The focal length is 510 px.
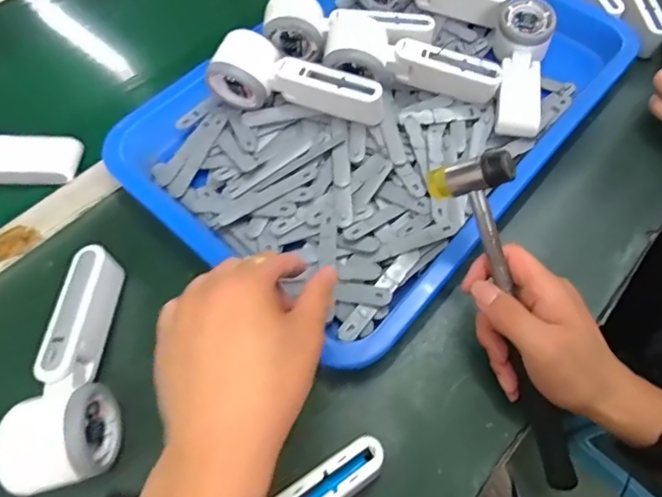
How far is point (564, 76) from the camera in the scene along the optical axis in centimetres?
51.6

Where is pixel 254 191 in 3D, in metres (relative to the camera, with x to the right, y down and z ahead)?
(-0.066, -0.052, 0.474)

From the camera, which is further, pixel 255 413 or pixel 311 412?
pixel 311 412

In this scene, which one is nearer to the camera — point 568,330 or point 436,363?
point 568,330

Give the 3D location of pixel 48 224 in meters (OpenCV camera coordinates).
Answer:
(-0.249, -0.024, 0.504)

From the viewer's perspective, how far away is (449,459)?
37.0 centimetres

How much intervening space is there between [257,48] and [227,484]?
1.251 ft

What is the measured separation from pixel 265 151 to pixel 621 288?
340 millimetres

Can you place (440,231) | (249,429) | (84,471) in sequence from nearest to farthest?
(249,429)
(84,471)
(440,231)

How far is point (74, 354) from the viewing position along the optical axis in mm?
405

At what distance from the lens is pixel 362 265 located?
0.431 metres

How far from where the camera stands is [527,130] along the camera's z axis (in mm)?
441

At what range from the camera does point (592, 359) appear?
318 mm

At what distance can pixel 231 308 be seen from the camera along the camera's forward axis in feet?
0.954

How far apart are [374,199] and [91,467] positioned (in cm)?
28.1

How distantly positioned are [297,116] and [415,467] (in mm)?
329

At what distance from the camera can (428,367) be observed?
40.1 cm

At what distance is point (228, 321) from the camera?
28.7 centimetres

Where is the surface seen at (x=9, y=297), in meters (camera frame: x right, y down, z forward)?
(-0.262, 0.038, 0.475)

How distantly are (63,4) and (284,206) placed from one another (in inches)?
24.48

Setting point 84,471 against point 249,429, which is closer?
point 249,429

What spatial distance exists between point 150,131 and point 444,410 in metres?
0.366

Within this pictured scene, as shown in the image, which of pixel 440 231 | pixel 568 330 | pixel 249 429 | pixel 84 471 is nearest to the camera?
pixel 249 429
